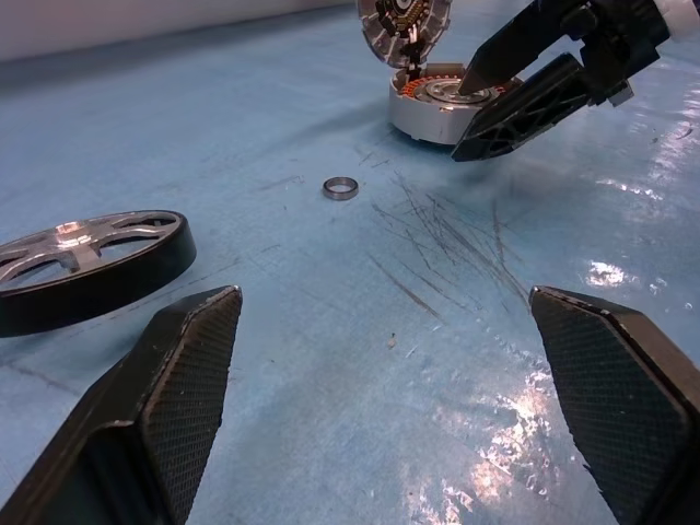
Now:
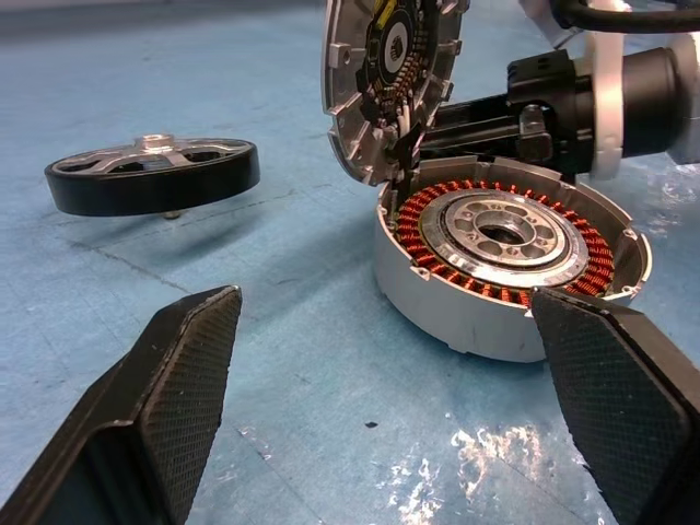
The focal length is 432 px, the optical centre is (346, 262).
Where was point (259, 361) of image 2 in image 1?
hidden
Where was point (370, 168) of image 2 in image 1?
moved
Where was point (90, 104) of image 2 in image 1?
[22, 175]
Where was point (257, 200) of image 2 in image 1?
[199, 276]
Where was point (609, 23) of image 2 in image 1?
moved
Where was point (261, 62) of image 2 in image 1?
[212, 104]
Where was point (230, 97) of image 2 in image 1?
[175, 149]
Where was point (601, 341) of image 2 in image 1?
on the gripper
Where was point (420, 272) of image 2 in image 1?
moved
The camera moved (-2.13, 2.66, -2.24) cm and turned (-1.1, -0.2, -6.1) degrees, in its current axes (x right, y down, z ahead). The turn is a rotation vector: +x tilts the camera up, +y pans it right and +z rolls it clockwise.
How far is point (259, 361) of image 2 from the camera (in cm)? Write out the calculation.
Same point in image 1: hidden, so can't triangulate
Estimated depth ≈ 14.3 cm
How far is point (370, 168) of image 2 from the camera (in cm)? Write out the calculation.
Same point in image 1: it moved, so can't triangulate
Estimated depth ≈ 15.3 cm
